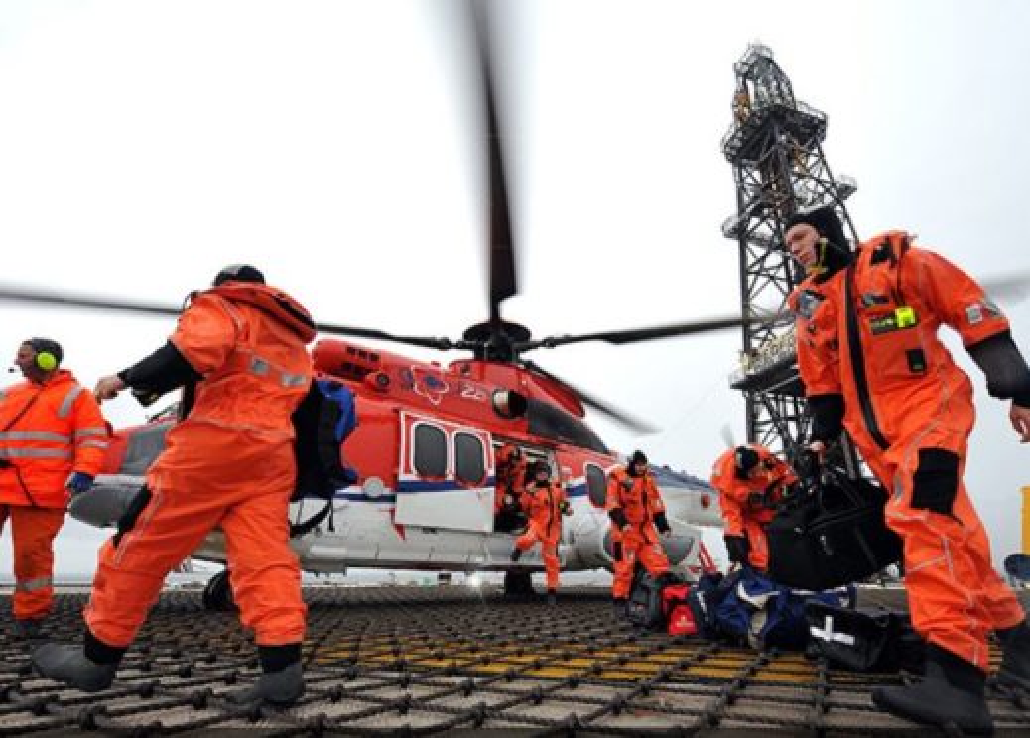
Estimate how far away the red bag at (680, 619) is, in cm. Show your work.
Edges: (682, 603), (682, 636)
True size ≈ 22.4 cm
Apparent size = 636 - 603 = 33 px
Focal length ≈ 660 px
Depth = focal length × true size / apparent size = 660 × 22.4 / 33 = 448.0 cm
